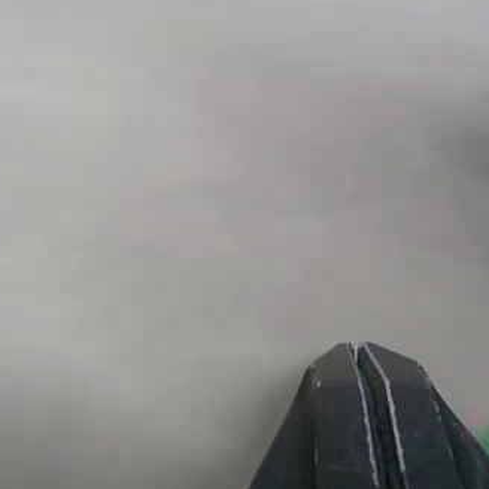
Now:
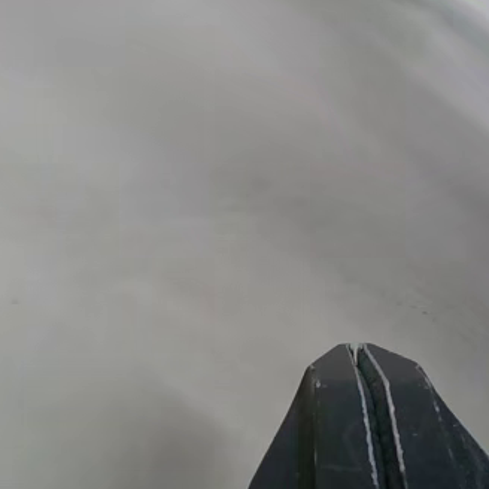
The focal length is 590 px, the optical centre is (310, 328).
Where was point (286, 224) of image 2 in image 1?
[427, 143]
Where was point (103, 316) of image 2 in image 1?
[181, 321]
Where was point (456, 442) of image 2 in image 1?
on the gripper
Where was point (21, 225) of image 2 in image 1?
[55, 199]
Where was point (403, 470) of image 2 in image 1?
on the gripper
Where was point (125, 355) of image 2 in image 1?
[221, 380]
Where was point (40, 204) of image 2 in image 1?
[81, 166]
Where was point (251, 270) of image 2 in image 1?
[388, 218]
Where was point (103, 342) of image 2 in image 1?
[185, 363]
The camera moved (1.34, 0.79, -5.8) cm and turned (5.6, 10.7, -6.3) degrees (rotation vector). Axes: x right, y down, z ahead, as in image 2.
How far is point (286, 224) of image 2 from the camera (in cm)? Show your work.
Match in image 1: (427, 143)
Lens distortion: small
With the camera's turn undone = (427, 143) rotated by (-5.6, -10.7, 6.3) degrees = (330, 215)
Disparity in x = 330 - 286 = 44 px
Pixels from centre = 330 - 310 = 20 px
Depth = (focal length * move right - pixels from centre * move ahead) / disparity = (590 * 1.34 - 20 * (-5.8)) / 44 = (790.6 - (-116)) / 44 = 906.6 / 44 = 20.6 cm
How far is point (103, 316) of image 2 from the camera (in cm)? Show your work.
Match in image 1: (181, 321)
Lens distortion: small
With the camera's turn undone = (181, 321) rotated by (-5.6, -10.7, 6.3) degrees = (57, 359)
Disparity in x = 57 - 103 = -46 px
Pixels from centre = 57 - 310 = -253 px
Depth = (focal length * move right - pixels from centre * move ahead) / disparity = (590 * 1.34 - (-253) * (-5.8)) / (-46) = (790.6 - 1467.4) / (-46) = -676.8 / (-46) = 14.7 cm
